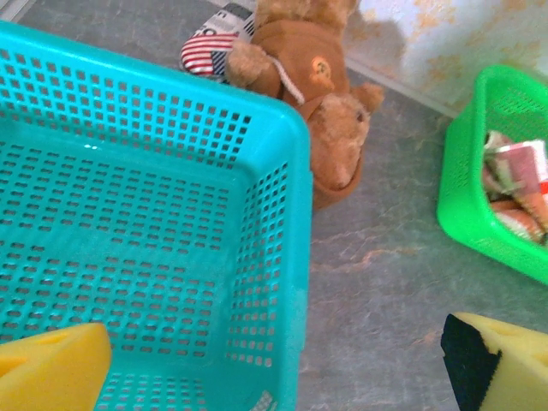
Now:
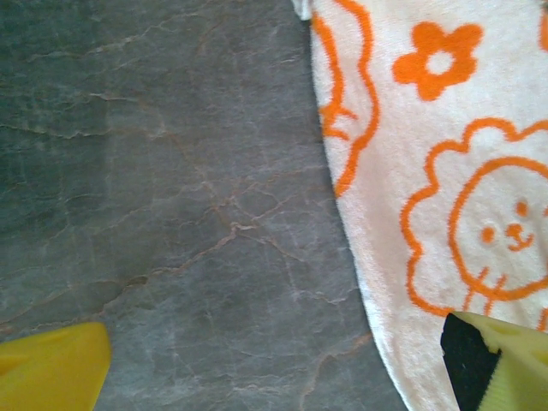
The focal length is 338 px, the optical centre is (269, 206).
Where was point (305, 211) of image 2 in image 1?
out of view
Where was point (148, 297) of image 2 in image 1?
out of view
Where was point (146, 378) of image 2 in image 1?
out of view
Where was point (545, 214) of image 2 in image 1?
out of view
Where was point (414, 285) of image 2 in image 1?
out of view
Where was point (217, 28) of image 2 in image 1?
[339, 310]
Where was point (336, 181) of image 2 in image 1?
out of view
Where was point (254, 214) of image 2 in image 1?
out of view
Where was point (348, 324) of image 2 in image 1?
out of view
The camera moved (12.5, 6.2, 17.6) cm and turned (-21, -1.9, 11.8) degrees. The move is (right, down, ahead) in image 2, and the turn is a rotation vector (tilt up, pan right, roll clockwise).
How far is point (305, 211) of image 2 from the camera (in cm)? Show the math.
Same point in image 1: out of view, so can't triangulate
Depth ~ 20.1 cm
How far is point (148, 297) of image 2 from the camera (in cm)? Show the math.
Same point in image 1: out of view, so can't triangulate
Depth ~ 17.8 cm
